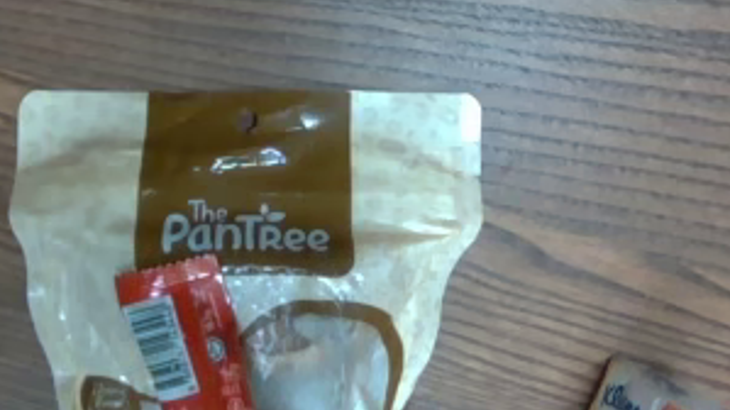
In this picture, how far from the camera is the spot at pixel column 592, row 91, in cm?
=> 28.1 centimetres.
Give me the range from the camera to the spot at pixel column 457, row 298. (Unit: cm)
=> 28.7 centimetres.
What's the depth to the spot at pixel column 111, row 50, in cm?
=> 26.2 centimetres.
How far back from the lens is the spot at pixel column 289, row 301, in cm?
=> 25.2 centimetres.
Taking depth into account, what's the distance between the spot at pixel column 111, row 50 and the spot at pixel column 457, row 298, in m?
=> 0.148 metres.
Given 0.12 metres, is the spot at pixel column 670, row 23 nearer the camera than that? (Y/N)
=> N.
